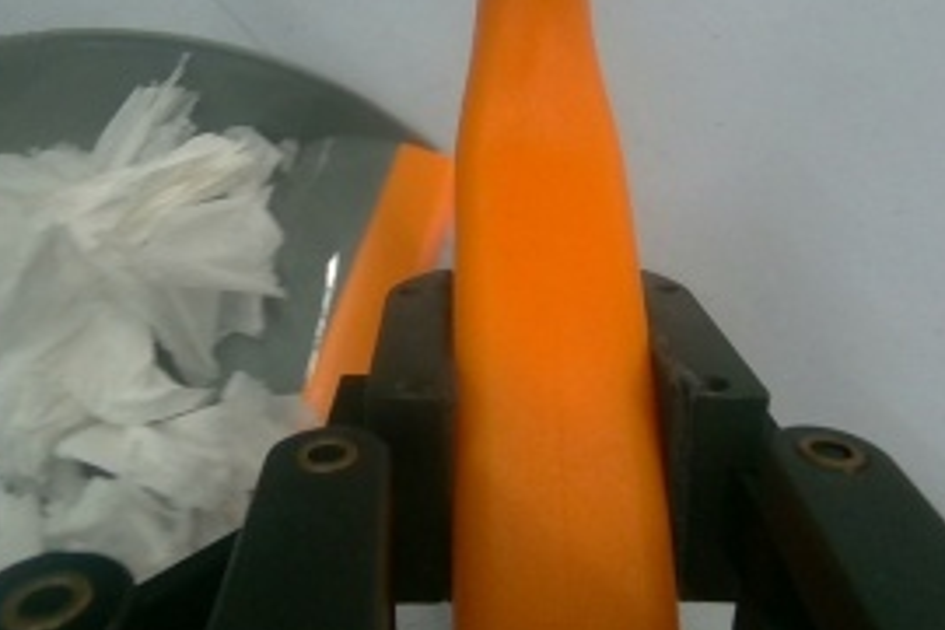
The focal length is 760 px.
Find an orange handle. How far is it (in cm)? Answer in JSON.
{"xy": [565, 586], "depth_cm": 7.3}
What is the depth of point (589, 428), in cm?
8.1
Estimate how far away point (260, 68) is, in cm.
20.7
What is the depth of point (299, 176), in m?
0.193
